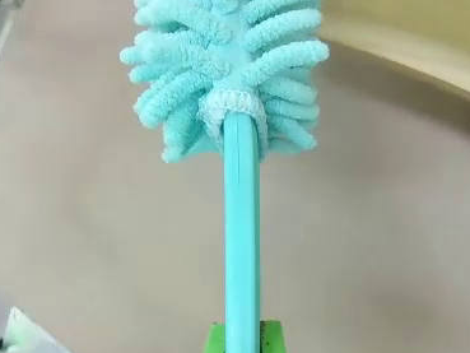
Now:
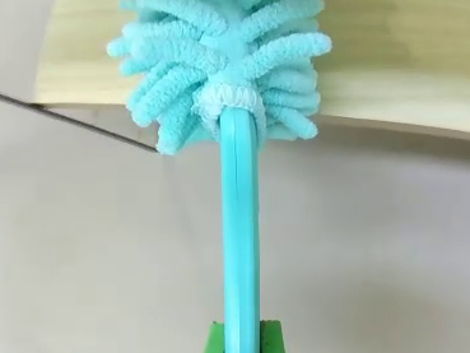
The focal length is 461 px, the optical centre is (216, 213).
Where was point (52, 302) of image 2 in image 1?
[108, 172]
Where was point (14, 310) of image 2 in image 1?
[70, 173]
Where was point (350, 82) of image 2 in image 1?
[407, 42]
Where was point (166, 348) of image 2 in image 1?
[200, 228]
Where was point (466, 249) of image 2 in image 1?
[463, 207]
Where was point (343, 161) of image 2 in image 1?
[384, 112]
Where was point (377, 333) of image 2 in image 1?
[377, 255]
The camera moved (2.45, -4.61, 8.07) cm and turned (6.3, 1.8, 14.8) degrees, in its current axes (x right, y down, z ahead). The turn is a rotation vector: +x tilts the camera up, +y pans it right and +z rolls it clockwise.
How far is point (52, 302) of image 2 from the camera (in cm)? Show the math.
Same point in image 1: (108, 172)
Lens distortion: too large to triangulate
Depth ≈ 45.4 cm
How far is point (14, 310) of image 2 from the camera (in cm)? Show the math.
Same point in image 1: (70, 173)
Lens distortion: too large to triangulate
Depth ≈ 47.6 cm
